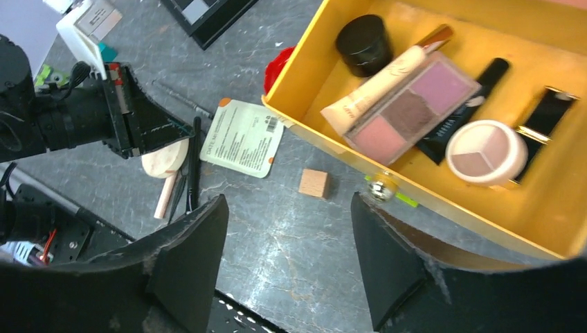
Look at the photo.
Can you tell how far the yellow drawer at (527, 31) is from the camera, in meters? 0.240 m
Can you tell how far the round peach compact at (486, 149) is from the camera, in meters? 0.218 m
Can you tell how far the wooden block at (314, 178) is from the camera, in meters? 0.352 m
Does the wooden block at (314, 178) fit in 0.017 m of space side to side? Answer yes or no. no
